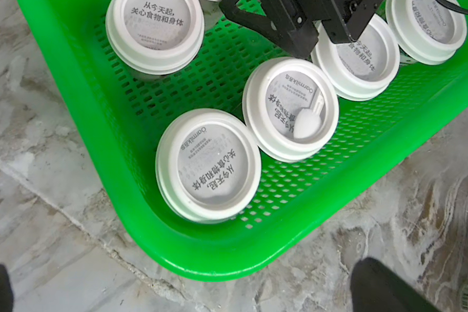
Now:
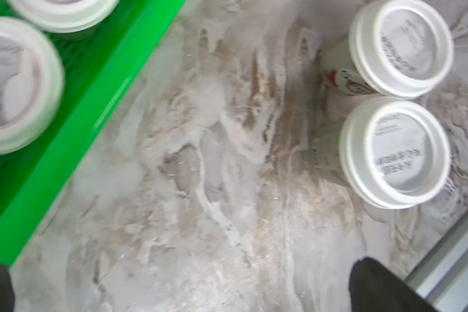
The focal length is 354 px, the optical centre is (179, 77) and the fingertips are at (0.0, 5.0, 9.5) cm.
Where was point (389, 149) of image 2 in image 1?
out of view
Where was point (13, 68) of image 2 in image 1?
[307, 103]
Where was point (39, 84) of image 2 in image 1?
[322, 124]
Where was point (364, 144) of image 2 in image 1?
out of view
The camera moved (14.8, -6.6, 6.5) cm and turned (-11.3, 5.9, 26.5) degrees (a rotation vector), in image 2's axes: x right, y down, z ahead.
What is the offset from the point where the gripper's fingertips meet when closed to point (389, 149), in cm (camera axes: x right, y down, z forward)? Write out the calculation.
Match in image 1: out of view, so can't triangulate
Depth: about 24.2 cm
Right of the camera: about 14.3 cm
Down from the camera: about 4.6 cm
Offset = (right, down, depth) - fingertips = (14.3, 4.6, 24.2) - (0.0, 5.0, 9.5) = (14.3, -0.4, 14.7) cm
Is that point where the fingertips would close? no
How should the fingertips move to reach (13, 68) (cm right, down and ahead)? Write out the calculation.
Match in image 1: (307, 103)
Lens distortion: small
Without the rotation = (307, 103) rotated by (11.3, -5.9, -26.5) degrees = (253, -16)
Parallax in x = 253 - 13 = 240 px
Pixels from centre = 253 - 179 = 74 px
Depth = (focal length * move right - pixels from centre * move ahead) / parallax = (354 * 14.8 - 74 * 6.5) / 240 = (5239.2 - 481) / 240 = 4758.2 / 240 = 19.8 cm
Right of the camera = (x - centre x) * depth / focal length = (13 - 179) * 19.8 / 354 = -9.3 cm
Down from the camera = (y - centre y) * depth / focal length = (68 - 77) * 19.8 / 354 = -0.5 cm
Offset = (right, down, depth) - fingertips = (-9.3, -0.5, 19.8) - (0.0, 5.0, 9.5) = (-9.3, -5.5, 10.3) cm
Is that point where the fingertips would close? no
